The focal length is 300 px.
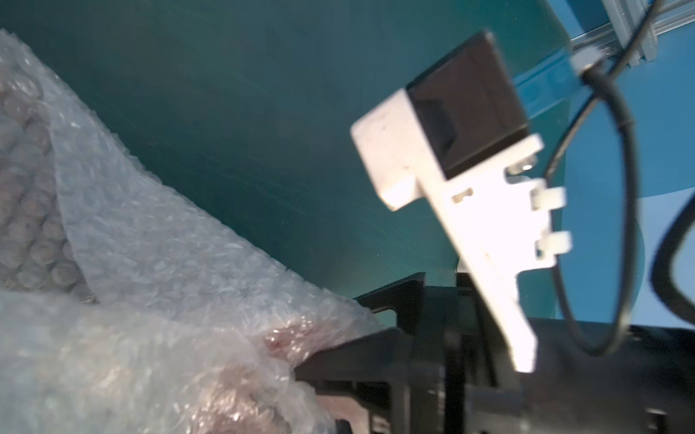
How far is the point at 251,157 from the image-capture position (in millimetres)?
180

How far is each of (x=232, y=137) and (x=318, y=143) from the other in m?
0.060

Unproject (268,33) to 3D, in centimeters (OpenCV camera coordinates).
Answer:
(-4.9, -10.3, 19.0)

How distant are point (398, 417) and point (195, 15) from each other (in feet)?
0.650

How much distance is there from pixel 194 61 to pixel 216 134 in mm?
35

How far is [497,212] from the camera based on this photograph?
0.312 ft

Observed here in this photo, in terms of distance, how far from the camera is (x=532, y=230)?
0.329ft

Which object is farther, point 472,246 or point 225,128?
point 225,128

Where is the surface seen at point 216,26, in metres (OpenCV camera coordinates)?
(-0.072, -0.096, 0.169)

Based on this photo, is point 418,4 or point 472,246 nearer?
point 472,246

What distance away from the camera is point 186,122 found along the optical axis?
0.516ft

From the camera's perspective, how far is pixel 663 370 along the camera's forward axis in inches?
3.98

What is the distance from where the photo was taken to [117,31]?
0.140 m

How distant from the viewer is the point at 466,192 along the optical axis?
0.093 m

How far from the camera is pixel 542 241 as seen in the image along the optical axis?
0.331 ft

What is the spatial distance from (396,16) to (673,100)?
18.73 inches

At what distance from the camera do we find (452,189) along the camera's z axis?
84mm

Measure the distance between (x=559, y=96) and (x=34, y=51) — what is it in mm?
193

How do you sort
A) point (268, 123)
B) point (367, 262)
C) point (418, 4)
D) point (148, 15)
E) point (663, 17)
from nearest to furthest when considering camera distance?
point (148, 15) < point (268, 123) < point (367, 262) < point (418, 4) < point (663, 17)

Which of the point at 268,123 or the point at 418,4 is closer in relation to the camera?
the point at 268,123

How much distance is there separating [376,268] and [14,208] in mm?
209

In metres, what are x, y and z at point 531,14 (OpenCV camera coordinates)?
(0.245, -0.251, 0.440)

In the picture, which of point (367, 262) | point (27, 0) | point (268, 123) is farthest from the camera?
point (367, 262)
